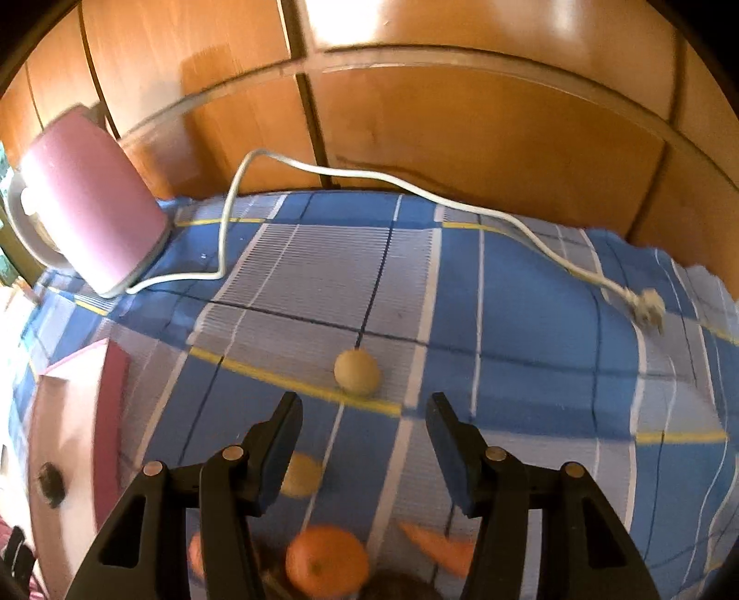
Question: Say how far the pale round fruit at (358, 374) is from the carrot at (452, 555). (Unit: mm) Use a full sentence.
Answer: Taking depth into account, the pale round fruit at (358, 374) and the carrot at (452, 555) are 115 mm apart.

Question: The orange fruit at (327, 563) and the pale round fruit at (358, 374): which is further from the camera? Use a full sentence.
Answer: Looking at the orange fruit at (327, 563) and the pale round fruit at (358, 374), the one further back is the pale round fruit.

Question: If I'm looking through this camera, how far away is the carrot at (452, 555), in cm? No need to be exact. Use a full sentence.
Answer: Relative to the camera, the carrot at (452, 555) sits at a depth of 10 cm.

